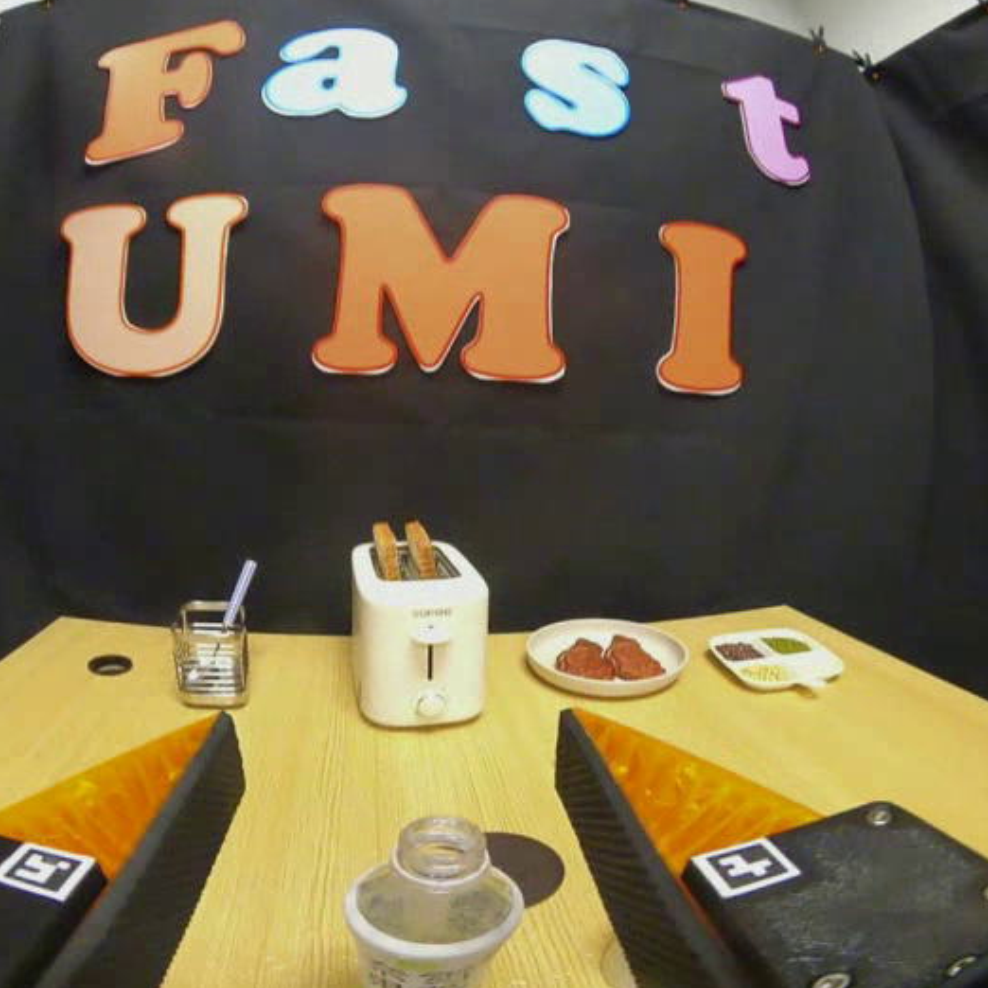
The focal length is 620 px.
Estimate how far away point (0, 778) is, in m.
0.369
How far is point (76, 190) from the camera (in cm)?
76.2
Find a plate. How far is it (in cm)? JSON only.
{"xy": [551, 640], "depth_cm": 71.0}
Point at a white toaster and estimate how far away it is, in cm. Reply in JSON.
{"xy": [417, 616], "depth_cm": 50.4}
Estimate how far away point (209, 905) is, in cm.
27.8
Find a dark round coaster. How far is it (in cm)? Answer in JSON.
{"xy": [527, 858], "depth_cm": 32.5}
